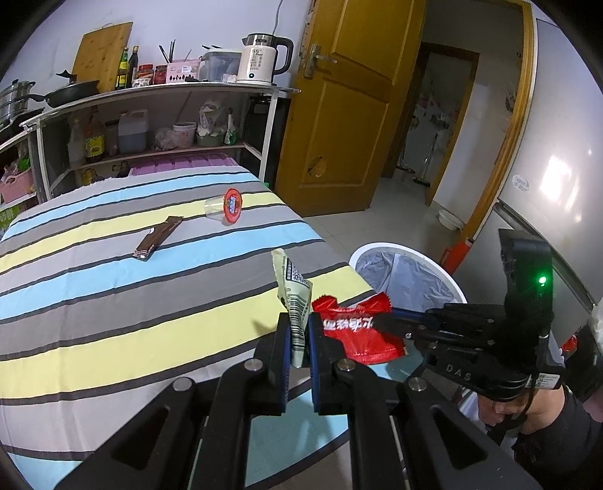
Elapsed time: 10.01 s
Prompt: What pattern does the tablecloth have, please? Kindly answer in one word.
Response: Striped

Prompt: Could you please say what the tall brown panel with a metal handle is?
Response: A door

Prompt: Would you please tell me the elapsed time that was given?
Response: 10.01 s

Prompt: What's the depth of pixel (343,337) in this frame in centimetres?
Response: 18.9

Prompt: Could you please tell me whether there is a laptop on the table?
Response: No, there is no laptop on the table.

